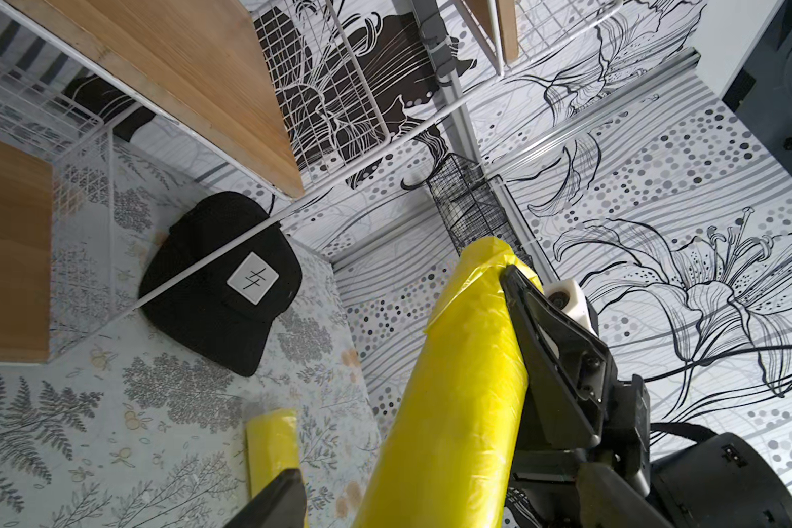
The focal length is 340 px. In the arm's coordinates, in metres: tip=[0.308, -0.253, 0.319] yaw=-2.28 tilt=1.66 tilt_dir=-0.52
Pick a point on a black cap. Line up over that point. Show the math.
Black cap: pixel (220, 280)
Going straight down, the gripper lands: below the picture
Error right in the picture ≈ -0.097 m
Error up in the picture ≈ 0.327 m
Picture right, in the arm's axes = (cos(yaw), sin(yaw)) = (cos(-2.28), sin(-2.28)) = (-0.651, -0.759)
Picture up, in the arm's axes = (-sin(yaw), cos(yaw)) = (0.759, -0.651)
Move = error right × picture right + error up × picture up = -0.097 × (-0.651, -0.759) + 0.327 × (0.759, -0.651) = (0.311, -0.139) m
Target = tip + move = (0.308, -0.253) + (0.311, -0.139) = (0.619, -0.392) m
Length of the move = √(0.311² + (-0.139)²) = 0.341 m
Lined up already (within 0.02 m)? 0.341 ≥ 0.02, so no
